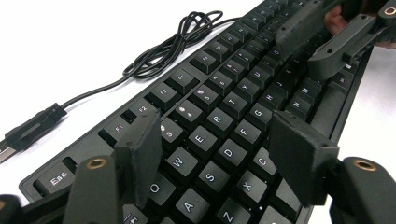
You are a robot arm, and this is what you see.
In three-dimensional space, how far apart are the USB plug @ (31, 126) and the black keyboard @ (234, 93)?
0.134 m.
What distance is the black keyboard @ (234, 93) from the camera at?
0.147 m.
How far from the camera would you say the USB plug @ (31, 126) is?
0.127 m.
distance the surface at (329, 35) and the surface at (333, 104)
0.099 m.
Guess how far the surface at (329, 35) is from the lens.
0.212 m.
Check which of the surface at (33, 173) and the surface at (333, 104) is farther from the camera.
The surface at (333, 104).
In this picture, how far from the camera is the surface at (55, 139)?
0.133 m.
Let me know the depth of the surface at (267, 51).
0.188 m.
